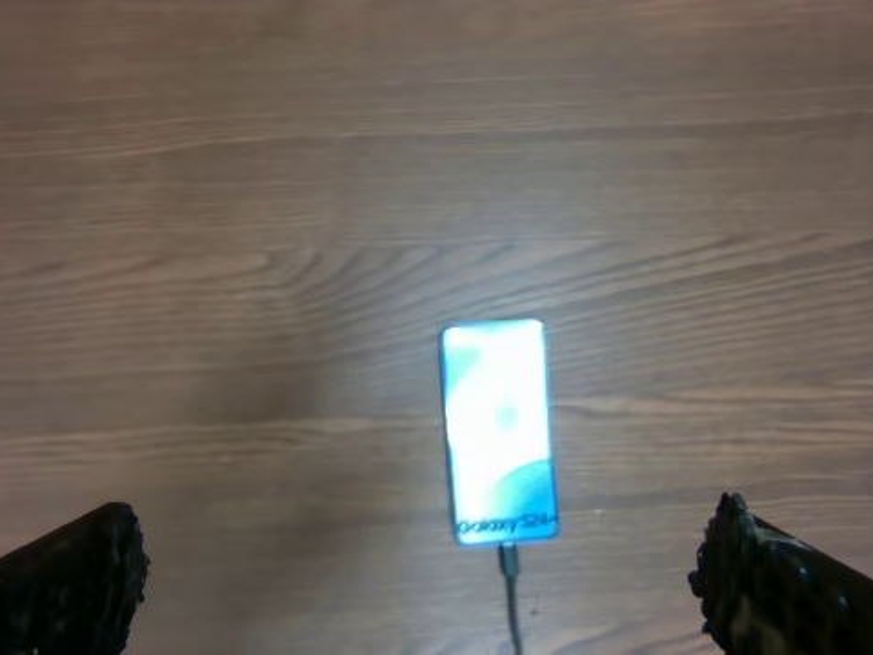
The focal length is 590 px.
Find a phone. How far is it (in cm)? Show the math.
Position in the image: (493, 352)
Opposite edges: (490, 320), (506, 542)
Size in the image = √((506 - 490)² + (542 - 320)²) = 223 px
Actual size ≈ 15.9 cm
Depth = focal length × actual size / size in the image = 590 × 15.9 / 223 = 42.1 cm
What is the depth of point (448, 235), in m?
0.452
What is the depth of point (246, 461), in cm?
42.2
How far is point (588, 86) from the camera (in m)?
0.475
